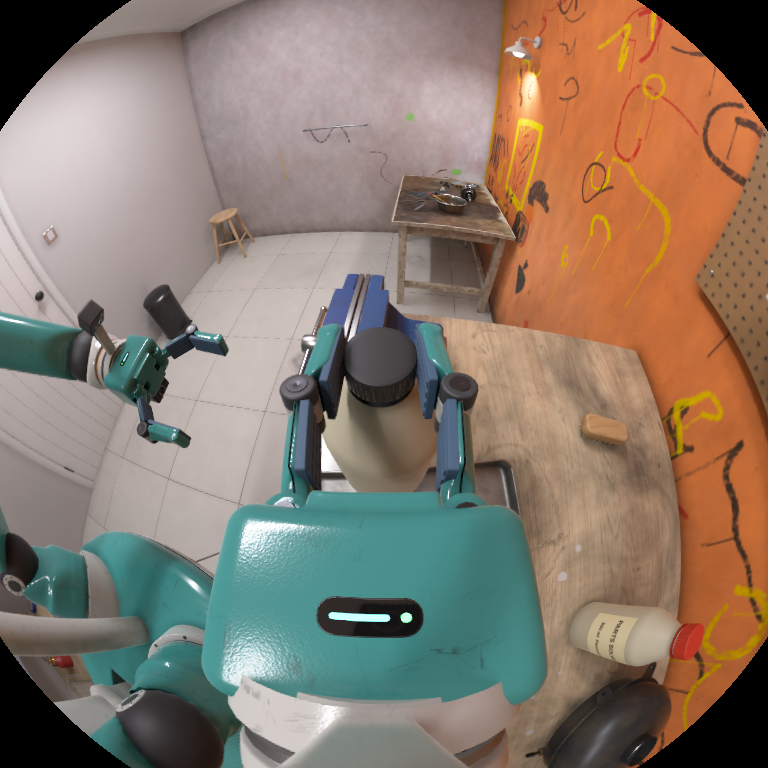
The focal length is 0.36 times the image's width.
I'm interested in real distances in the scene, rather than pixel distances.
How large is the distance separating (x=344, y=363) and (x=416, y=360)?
0.04 m

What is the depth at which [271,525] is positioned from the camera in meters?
0.05

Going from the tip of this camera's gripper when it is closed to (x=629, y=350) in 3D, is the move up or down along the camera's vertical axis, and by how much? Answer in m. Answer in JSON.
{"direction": "up", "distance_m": 0.065}

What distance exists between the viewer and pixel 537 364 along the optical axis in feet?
1.43

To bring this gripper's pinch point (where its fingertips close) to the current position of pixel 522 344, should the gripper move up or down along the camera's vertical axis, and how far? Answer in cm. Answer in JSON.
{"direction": "up", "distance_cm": 6.0}

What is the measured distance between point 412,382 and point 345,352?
3.7 centimetres

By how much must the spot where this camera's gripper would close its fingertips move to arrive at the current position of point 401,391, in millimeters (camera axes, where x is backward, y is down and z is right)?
(0, 16, 11)

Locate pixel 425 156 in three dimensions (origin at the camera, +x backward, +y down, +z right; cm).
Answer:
(-166.9, -181.2, 33.0)

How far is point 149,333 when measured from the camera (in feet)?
5.24

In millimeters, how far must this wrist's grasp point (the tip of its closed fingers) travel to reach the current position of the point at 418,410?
43

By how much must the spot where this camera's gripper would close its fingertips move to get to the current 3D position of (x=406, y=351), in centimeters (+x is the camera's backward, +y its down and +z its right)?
(0.0, -0.4, 1.3)

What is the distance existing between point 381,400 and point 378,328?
38mm

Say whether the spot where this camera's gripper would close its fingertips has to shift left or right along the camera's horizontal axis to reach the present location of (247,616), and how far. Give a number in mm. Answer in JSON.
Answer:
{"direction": "left", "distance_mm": 24}

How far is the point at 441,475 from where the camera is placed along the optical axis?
83 millimetres

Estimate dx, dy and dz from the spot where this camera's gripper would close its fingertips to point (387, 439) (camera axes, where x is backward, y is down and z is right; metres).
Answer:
(-0.020, 0.044, 0.004)

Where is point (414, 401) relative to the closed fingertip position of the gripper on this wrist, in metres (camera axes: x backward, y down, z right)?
(-0.022, 0.022, 0.019)

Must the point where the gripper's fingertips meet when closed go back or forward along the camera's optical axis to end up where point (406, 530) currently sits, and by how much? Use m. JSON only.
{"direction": "back", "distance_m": 0.085}

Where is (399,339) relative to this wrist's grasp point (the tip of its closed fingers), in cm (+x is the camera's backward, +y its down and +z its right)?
(-0.4, -1.0, 1.0)

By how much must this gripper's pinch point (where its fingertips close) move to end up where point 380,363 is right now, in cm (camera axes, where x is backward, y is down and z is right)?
(0.4, 0.3, 0.0)

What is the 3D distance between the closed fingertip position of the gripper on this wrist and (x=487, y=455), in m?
0.28
